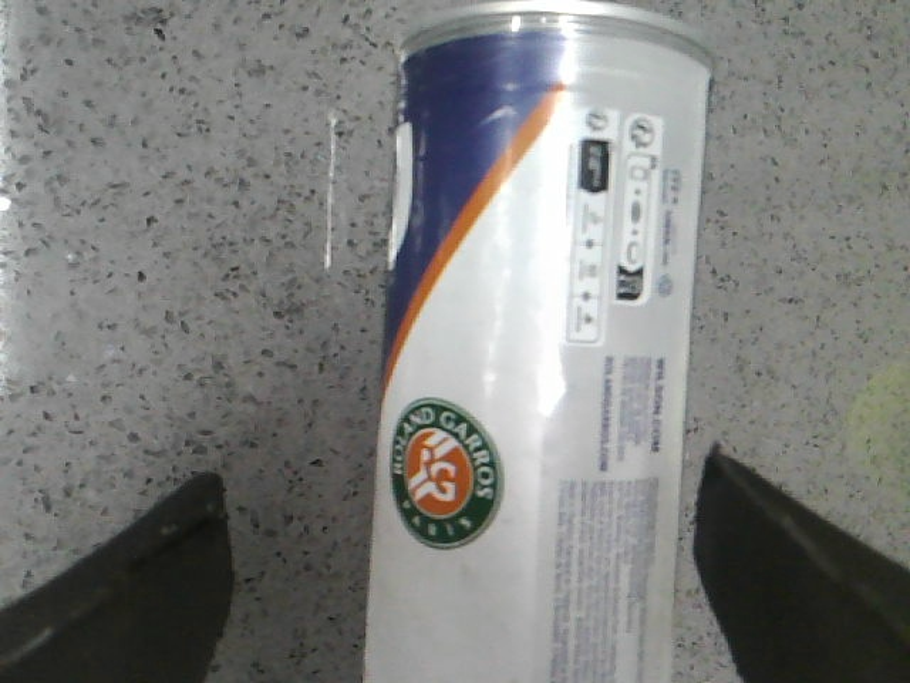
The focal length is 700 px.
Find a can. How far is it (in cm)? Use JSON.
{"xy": [548, 192], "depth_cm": 11.8}
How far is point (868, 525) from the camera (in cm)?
27.8
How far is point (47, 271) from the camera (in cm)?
16.1
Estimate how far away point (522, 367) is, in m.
0.122
